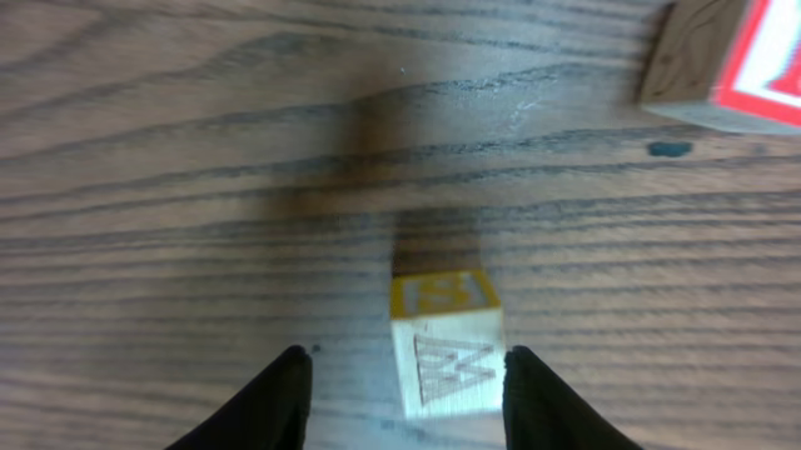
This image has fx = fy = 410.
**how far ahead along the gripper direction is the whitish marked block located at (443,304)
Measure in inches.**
About 0.5 inches, forward only.

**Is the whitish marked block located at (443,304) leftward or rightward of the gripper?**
Right, I think.

